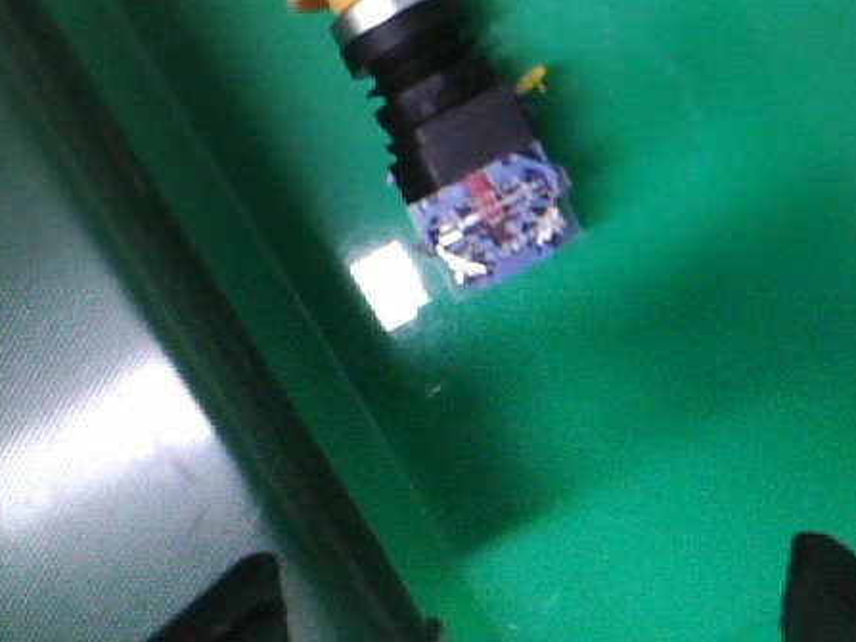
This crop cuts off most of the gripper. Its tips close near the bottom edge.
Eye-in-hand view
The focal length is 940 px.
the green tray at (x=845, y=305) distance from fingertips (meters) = 0.152
